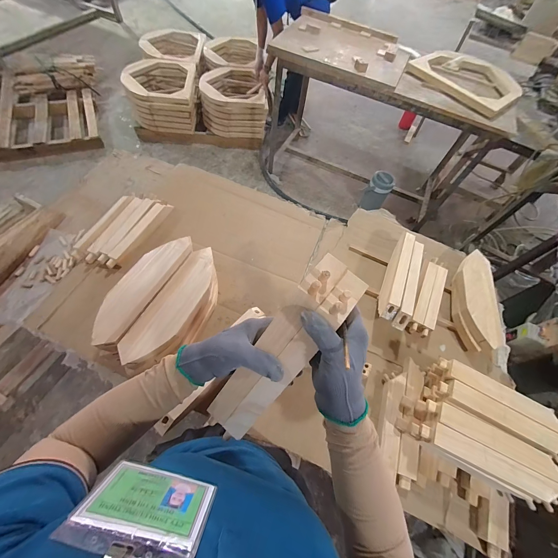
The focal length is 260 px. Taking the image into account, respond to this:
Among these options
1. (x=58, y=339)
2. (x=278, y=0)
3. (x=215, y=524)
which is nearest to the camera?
(x=215, y=524)

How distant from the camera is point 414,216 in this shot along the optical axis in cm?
207.9

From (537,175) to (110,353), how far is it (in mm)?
2075

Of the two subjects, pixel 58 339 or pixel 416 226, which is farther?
pixel 416 226

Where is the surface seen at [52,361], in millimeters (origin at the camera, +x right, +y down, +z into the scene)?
(-1129, 411, 1317)

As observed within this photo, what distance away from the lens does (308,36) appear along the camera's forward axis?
1584 millimetres

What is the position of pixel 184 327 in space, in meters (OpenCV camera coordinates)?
(-0.225, 0.116, 0.628)

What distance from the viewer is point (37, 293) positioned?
76.1cm

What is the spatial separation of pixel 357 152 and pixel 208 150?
1.325m

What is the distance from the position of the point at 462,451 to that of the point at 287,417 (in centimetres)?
37.2

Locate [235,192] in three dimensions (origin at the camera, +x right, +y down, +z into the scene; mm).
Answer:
(-167, -330, 1005)

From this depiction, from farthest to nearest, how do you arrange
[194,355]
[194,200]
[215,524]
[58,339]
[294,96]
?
1. [294,96]
2. [194,200]
3. [58,339]
4. [194,355]
5. [215,524]

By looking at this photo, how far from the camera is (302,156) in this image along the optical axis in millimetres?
2280

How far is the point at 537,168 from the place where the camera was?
140.8 centimetres

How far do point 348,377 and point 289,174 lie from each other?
2146mm

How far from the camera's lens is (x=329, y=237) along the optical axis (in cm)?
93.2

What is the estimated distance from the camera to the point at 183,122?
2.142 meters

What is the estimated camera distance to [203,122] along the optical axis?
2.234 meters

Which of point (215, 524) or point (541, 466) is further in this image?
point (541, 466)

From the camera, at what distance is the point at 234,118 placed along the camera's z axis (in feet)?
7.037

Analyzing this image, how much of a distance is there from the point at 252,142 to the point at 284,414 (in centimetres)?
223.1

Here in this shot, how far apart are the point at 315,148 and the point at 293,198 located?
727 mm
